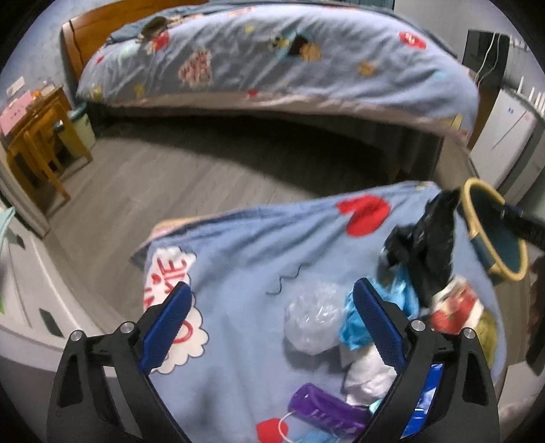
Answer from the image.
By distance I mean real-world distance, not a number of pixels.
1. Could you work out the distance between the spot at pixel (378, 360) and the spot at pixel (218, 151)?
That's roughly 30.3 inches.
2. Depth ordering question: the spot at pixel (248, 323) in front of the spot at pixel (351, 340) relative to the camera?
no
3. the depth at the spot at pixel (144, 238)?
I'd estimate 20.8 inches.
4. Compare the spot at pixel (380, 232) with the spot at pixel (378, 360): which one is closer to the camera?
Closer: the spot at pixel (378, 360)
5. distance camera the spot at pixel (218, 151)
Maybe 28.8 inches.
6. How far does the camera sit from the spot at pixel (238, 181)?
About 25.4 inches from the camera.
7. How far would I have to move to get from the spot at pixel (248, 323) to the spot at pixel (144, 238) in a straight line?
Around 19.0 inches, point to point.
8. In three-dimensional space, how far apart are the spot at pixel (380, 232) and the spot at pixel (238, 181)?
About 19.0 inches apart.
